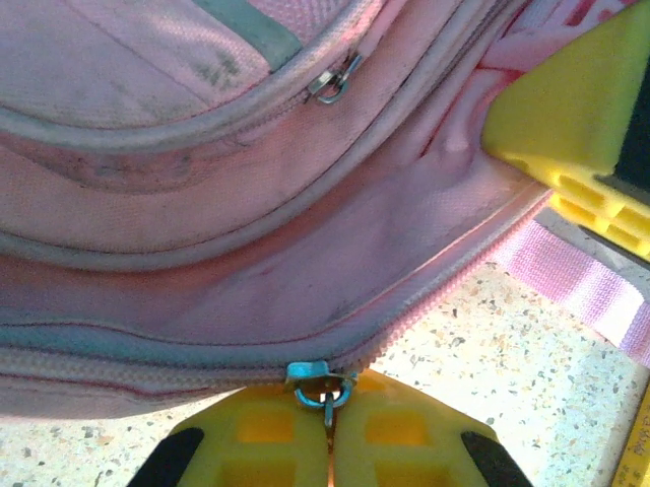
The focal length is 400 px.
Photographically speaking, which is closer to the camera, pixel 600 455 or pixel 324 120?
pixel 324 120

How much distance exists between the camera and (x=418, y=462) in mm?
57

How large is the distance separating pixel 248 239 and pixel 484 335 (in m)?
0.115

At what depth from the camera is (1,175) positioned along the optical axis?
0.084m

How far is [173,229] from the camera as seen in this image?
97 millimetres

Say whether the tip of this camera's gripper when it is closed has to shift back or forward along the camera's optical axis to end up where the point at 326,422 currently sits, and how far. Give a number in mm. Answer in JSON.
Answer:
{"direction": "back", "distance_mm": 28}

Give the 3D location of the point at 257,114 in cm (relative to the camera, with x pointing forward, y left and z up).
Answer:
(8.9, 1.5, 2.9)

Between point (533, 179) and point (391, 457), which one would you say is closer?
point (391, 457)

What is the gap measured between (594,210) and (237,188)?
3.18 inches

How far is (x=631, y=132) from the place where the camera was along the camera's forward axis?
0.068m

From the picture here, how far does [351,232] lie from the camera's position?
100mm

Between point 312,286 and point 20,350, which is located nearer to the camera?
point 20,350

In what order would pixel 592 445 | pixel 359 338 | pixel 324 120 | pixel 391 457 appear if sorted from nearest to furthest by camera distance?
pixel 391 457 < pixel 359 338 < pixel 324 120 < pixel 592 445

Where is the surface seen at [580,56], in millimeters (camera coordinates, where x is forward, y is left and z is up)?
(79, -52, 38)

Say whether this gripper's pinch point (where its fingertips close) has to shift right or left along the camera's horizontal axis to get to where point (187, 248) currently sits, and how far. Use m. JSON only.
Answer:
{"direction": "left", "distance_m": 0.036}

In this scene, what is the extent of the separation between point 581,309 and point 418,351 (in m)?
0.074

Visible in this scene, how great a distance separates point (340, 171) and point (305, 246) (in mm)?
22

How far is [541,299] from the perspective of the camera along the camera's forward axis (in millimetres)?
171

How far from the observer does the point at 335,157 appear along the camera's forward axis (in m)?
0.104

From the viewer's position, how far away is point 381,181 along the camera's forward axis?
10.9cm

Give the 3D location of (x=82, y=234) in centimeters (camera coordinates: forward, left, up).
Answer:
(9.2, 5.7, 0.2)

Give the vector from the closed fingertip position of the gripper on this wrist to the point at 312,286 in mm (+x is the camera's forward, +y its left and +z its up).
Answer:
(2, 4, 24)

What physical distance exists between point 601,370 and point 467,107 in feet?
0.466

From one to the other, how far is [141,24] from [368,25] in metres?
0.052

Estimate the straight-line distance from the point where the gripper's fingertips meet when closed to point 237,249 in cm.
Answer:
4.2

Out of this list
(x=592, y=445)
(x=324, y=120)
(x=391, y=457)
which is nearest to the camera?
(x=391, y=457)

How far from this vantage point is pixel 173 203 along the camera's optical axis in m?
0.095
